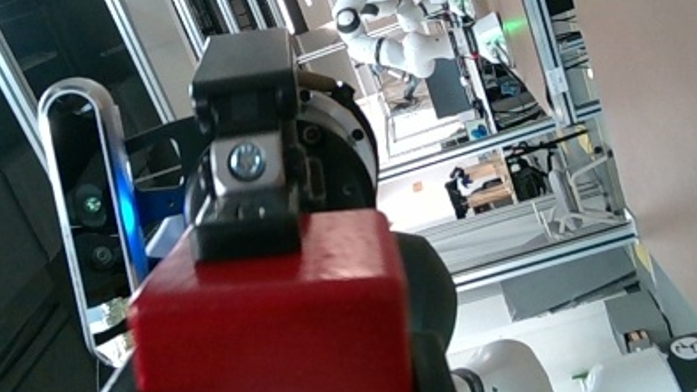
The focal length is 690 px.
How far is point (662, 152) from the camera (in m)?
1.107
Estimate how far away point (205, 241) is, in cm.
14.3
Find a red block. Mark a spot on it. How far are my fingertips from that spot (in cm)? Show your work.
Where the fingertips would meet: pixel (296, 364), depth ≈ 16.4 cm
Red block: pixel (272, 361), depth ≈ 12.4 cm
Ahead = object depth − fingertip depth = 12.4 − 16.4 = -4.0 cm
Right of the fingertips ≈ -0.2 cm
Down from the fingertips ≈ -1.5 cm
Total distance = √(ahead² + right² + down²) = √((-4.0)² + (-0.2)² + (-1.5)²) = 4.3 cm
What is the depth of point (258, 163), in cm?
16.4
